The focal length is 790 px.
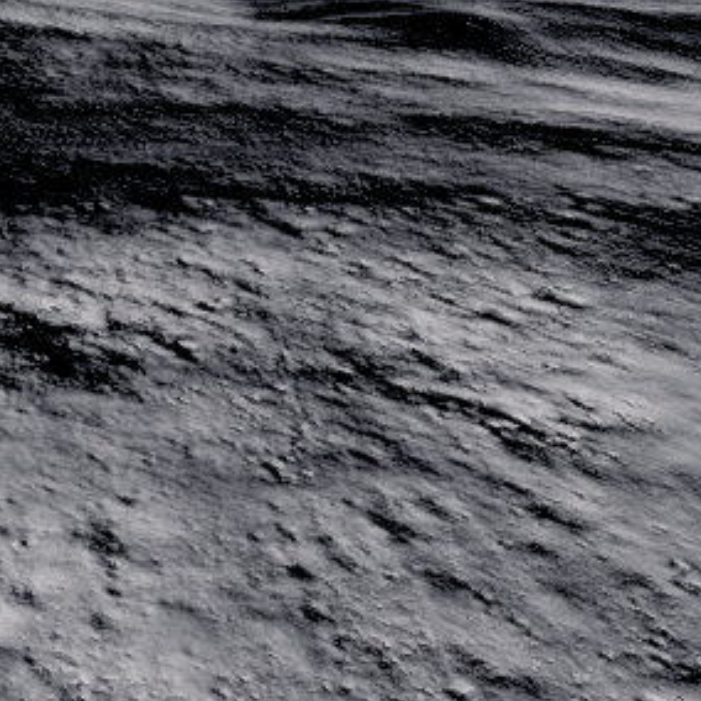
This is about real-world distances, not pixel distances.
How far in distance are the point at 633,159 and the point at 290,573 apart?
38.7 m

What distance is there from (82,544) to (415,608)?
5.53 meters

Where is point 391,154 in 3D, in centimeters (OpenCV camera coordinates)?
(190, -999, 4507)

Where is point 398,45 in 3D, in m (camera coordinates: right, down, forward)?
(4.16, -29.20, 86.03)

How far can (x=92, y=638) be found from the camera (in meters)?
10.2

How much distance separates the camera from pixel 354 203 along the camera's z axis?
3637 centimetres

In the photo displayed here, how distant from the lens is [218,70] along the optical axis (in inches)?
2524

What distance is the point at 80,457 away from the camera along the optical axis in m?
15.2

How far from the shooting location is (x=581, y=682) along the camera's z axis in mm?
10307

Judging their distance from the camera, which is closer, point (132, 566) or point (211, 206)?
point (132, 566)

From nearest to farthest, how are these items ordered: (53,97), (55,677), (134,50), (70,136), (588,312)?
(55,677) → (588,312) → (70,136) → (53,97) → (134,50)

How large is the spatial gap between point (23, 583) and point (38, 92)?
49.1 meters

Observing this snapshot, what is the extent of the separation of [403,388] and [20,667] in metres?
11.7

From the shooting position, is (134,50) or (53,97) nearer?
(53,97)

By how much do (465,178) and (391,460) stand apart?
27548 mm

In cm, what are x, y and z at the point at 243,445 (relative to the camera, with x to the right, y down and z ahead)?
(-224, 200, 1606)

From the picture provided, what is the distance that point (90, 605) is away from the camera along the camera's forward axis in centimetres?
1085

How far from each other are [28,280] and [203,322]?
7.72 metres

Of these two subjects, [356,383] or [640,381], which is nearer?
[356,383]

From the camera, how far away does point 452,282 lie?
2750 cm

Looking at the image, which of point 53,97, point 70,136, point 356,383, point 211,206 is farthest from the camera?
point 53,97

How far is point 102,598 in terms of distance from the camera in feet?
36.3

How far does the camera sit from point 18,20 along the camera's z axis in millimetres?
76741
